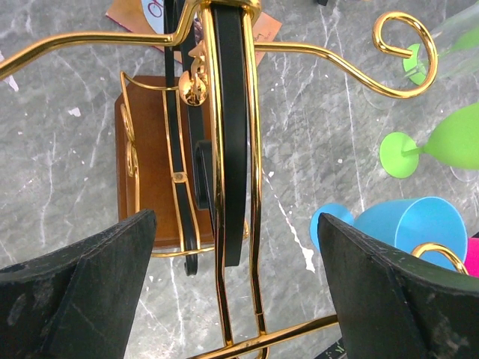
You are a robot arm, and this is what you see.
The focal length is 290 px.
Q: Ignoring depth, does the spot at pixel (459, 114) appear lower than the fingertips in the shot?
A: no
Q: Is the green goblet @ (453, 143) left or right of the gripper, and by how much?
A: 24.8 cm right
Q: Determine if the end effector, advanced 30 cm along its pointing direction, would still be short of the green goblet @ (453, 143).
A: no
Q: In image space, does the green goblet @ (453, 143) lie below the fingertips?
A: no
